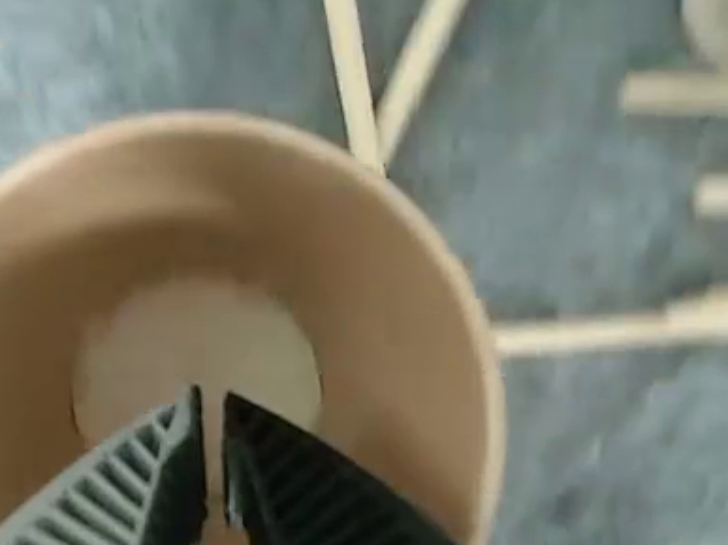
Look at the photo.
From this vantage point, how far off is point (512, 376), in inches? about 8.1 in
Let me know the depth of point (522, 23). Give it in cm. about 17.3 cm
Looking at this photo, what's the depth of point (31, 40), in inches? about 6.4 in
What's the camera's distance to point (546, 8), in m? about 0.172 m
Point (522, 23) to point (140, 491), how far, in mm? about 118 mm
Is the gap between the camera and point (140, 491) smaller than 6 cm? no
